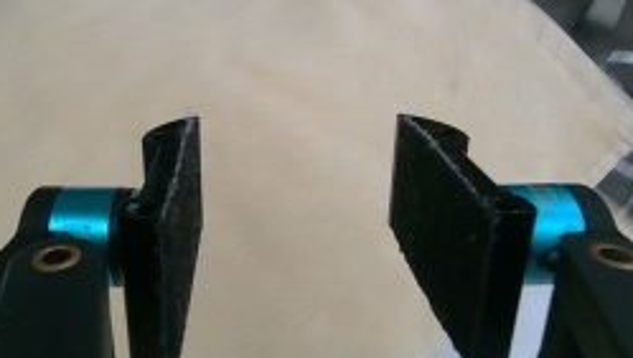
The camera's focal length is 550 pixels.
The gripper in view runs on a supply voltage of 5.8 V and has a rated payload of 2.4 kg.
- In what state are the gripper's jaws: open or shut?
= Open
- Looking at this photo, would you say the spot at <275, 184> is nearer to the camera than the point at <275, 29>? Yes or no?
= Yes.
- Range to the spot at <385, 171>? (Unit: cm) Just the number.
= 35.5
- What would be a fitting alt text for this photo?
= A black gripper with teal rings holds its two jaws apart above a plain beige surface.
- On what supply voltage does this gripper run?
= The gripper runs on a supply voltage of 5.8 V.
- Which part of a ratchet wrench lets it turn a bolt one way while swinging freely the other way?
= A spring-loaded pawl that engages a toothed gear lets it turn the bolt in only one direction.
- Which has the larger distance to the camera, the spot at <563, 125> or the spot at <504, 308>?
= spot at <563, 125>
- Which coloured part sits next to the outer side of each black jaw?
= A shiny teal-blue ring
